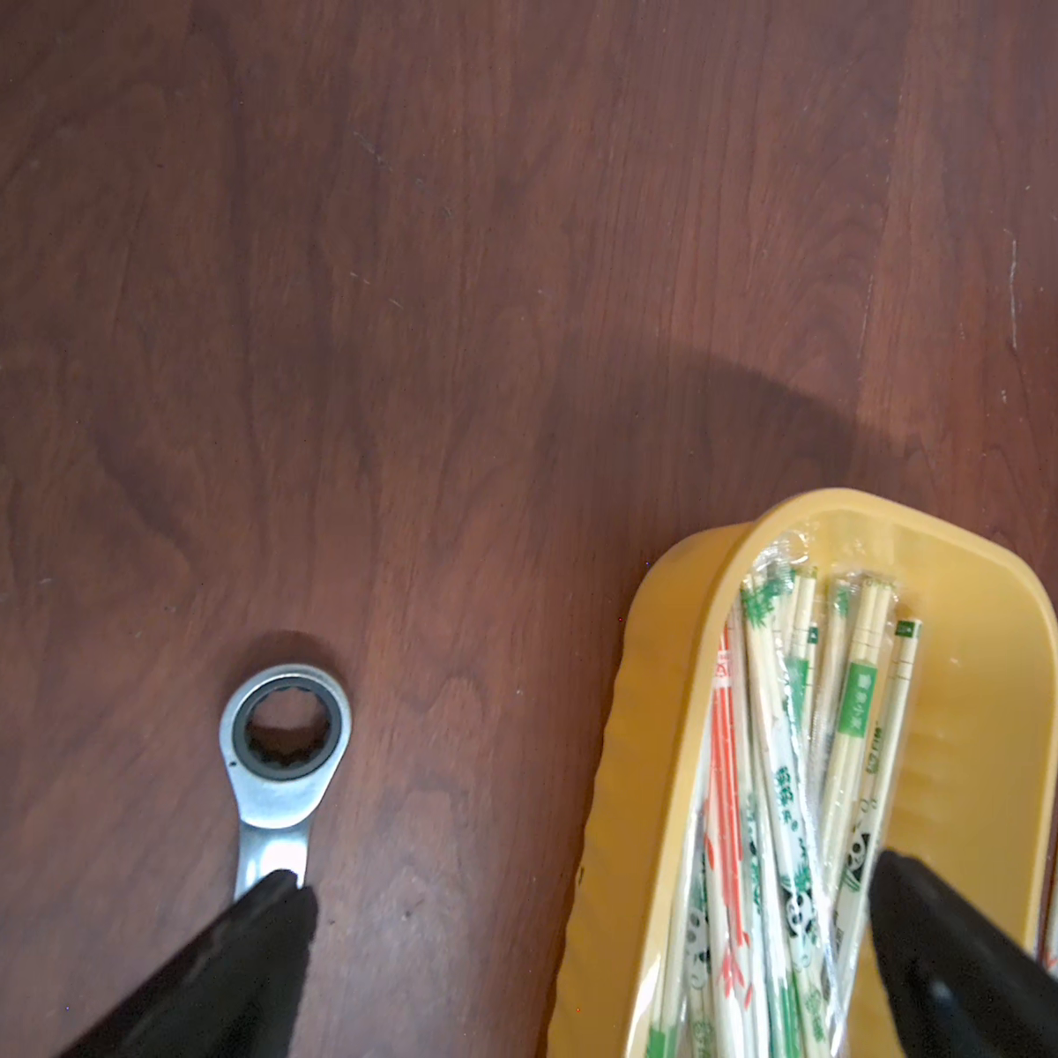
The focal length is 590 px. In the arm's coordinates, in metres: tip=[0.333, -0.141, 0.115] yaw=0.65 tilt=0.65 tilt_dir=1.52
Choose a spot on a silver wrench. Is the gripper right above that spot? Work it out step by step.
Silver wrench: pixel (279, 791)
Spot straight below the gripper: (462, 711)
Error right in the image ≈ -0.051 m
Error up in the image ≈ -0.010 m
Image right, in the arm's axes = (cos(yaw), sin(yaw)) = (cos(0.65), sin(0.65)) = (0.796, 0.605)
Image up, in the arm's axes = (-sin(yaw), cos(yaw)) = (-0.605, 0.796)
Move = error right * image right + error up * image up = -0.051 * (0.796, 0.605) + (-0.010) * (-0.605, 0.796) = (-0.035, -0.039) m
New position = tip + move = (0.333, -0.141) + (-0.035, -0.039) = (0.298, -0.180) m
Distance to move = sqrt((-0.035)^2 + (-0.039)^2) = 0.052 m
Lined up (within 0.02 m)? 0.052 >= 0.02, so no
